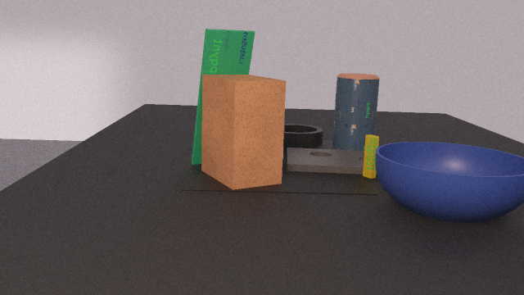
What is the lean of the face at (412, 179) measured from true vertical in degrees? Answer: 4°
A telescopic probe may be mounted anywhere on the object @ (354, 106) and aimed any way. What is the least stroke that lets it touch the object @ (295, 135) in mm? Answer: 23 mm
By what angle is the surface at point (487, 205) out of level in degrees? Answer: 66°
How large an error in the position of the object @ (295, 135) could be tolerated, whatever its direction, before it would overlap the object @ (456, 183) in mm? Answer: 232 mm
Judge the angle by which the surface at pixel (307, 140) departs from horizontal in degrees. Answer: 90°
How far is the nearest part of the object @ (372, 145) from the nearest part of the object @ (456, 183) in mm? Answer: 41 mm
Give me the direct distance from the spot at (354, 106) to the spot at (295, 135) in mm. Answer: 107 mm
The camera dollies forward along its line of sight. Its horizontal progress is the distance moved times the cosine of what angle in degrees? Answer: 12°
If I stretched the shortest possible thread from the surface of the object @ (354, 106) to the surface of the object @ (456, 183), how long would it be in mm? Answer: 171 mm
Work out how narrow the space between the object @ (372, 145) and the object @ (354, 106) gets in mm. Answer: 124 mm
